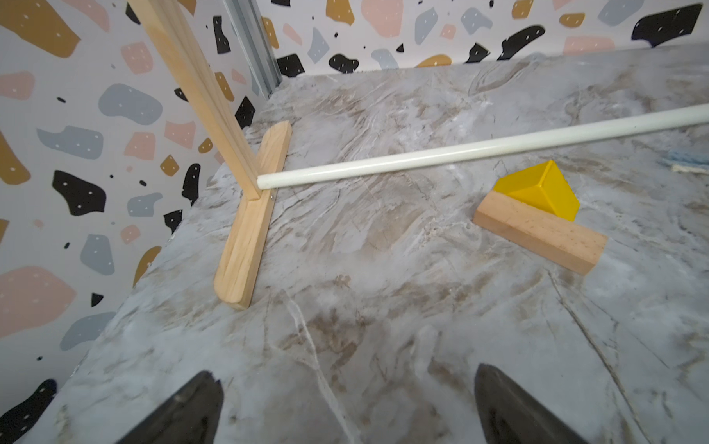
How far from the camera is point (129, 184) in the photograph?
282 millimetres

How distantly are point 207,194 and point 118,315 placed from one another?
0.13 meters

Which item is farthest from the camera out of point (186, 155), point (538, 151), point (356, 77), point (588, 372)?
point (356, 77)

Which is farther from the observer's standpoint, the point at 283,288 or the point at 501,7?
the point at 501,7

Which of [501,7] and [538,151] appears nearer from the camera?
[538,151]

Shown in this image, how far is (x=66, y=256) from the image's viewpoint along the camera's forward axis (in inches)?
9.12

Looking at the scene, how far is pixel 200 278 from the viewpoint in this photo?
219mm

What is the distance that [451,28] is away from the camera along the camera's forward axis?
36.6 cm

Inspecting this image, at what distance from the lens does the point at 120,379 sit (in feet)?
0.58

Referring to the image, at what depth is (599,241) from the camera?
0.537 feet

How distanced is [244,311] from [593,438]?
0.21 metres

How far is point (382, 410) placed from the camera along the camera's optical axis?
14.2 cm

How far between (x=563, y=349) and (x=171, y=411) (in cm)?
18.3

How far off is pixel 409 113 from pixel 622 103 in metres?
0.20

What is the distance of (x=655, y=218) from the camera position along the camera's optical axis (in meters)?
0.18

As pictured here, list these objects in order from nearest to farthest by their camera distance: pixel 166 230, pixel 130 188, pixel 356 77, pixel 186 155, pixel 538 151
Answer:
pixel 538 151 → pixel 130 188 → pixel 166 230 → pixel 186 155 → pixel 356 77

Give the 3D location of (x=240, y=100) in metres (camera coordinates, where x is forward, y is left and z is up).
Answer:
(0.419, 0.182, 0.179)

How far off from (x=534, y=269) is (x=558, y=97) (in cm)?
20.8

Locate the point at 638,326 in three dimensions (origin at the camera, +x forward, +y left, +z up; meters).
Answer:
(0.146, -0.156, -0.054)

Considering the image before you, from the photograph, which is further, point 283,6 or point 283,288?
point 283,6

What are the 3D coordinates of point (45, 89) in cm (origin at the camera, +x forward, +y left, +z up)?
(21.9, 26.1, 10.5)

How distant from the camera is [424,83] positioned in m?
0.35

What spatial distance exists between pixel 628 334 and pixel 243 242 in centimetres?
25.7
